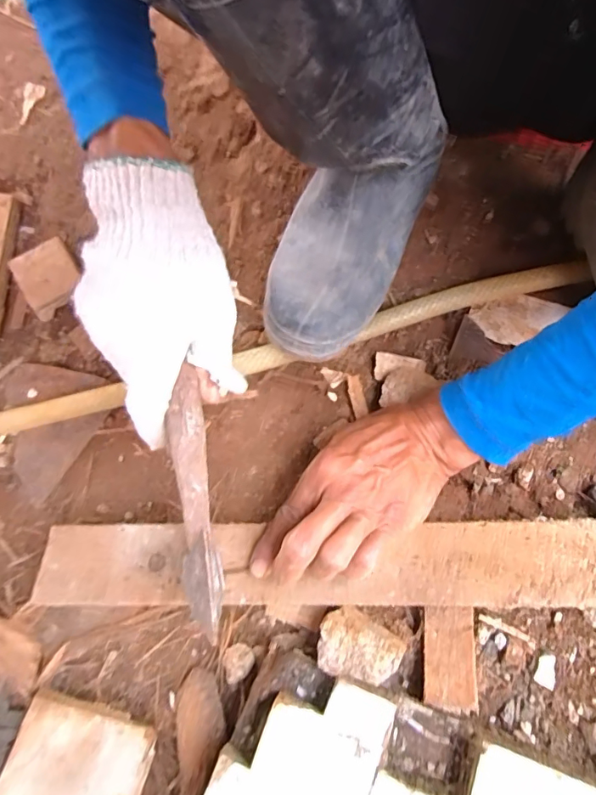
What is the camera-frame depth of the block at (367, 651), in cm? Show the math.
Edge pixels: (321, 622), (396, 672)
Physical size parallel to the image plane: about 6.3 cm
Apparent size = sqrt((396 - 321)^2 + (672 - 622)^2) = 90 px
Focal length: about 490 px
Distance = focal length * physical size / apparent size = 490 * 6.3 / 90 = 34.3 cm
